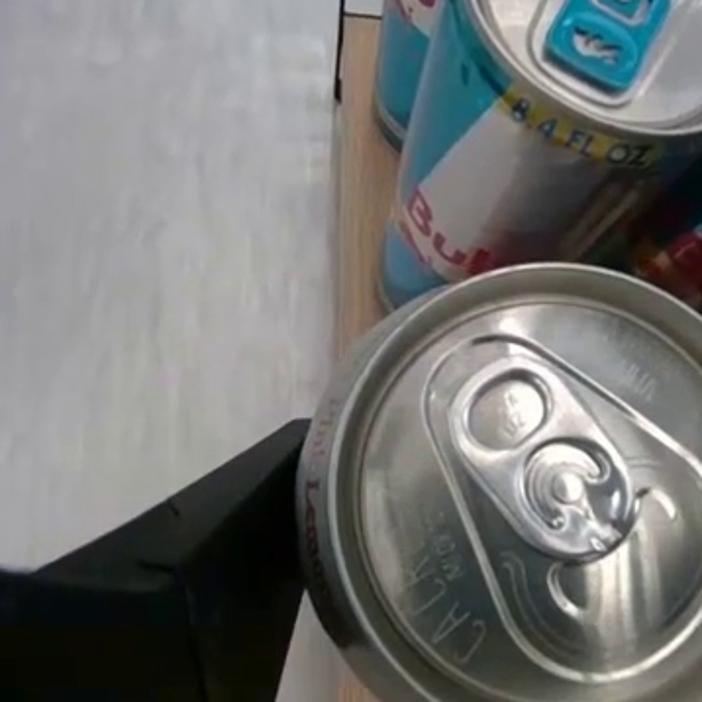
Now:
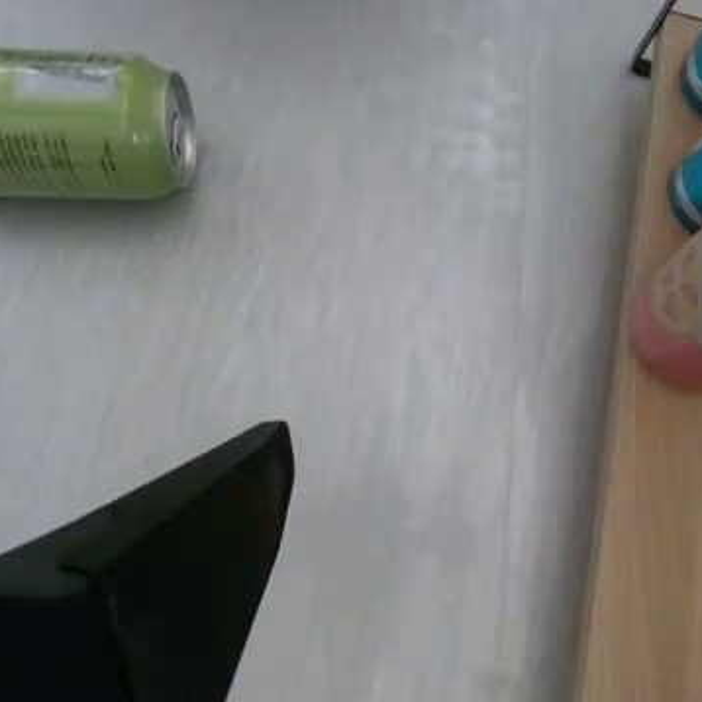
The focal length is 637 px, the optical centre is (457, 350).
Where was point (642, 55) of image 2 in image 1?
[338, 75]
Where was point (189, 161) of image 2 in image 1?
out of view
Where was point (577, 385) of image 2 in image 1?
hidden
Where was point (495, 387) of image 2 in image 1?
hidden
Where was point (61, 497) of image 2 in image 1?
out of view
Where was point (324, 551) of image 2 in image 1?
out of view
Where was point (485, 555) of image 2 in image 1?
out of view
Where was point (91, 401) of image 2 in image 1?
out of view
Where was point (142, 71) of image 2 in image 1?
out of view
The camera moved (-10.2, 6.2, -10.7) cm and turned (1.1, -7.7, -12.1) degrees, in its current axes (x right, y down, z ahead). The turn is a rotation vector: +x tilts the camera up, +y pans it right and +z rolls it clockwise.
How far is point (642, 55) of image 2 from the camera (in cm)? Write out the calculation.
In image 1: (338, 75)
Lens distortion: small
With the camera's turn undone = (338, 75) rotated by (-1.1, 7.7, 12.1) degrees = (482, 82)
Disparity in x = 482 - 642 = -160 px
Pixels from centre = 482 - 457 = 25 px
Depth = (focal length * move right - pixels from centre * move ahead) / disparity = (637 * (-10.2) - 25 * (-10.7)) / (-160) = (-6497.4 - (-267.5)) / (-160) = -6229.9 / (-160) = 38.9 cm
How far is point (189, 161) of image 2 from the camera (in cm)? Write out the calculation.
In image 1: out of view, so can't triangulate
Depth ~ 32.2 cm
